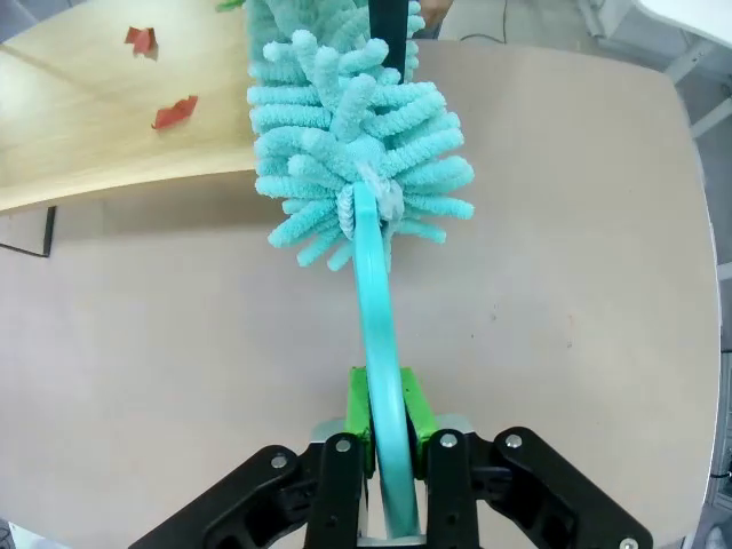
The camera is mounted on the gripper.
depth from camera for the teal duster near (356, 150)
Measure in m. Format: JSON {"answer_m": 0.13}
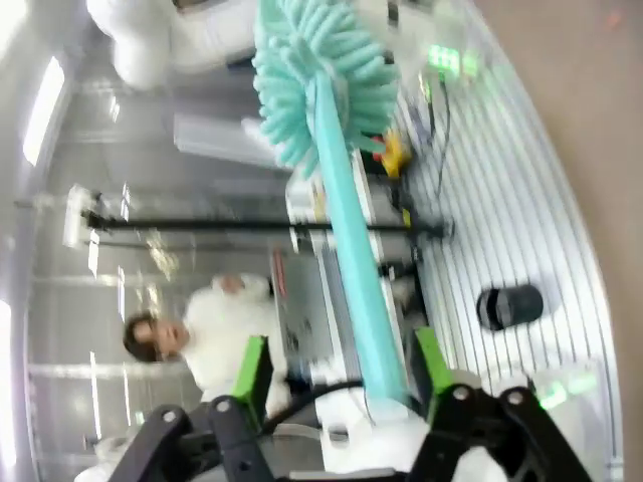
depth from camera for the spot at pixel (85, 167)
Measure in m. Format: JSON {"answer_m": 2.39}
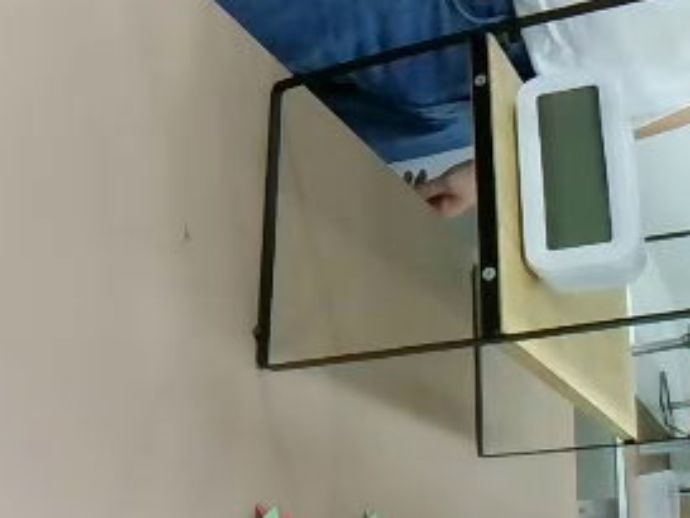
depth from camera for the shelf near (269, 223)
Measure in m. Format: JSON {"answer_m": 0.60}
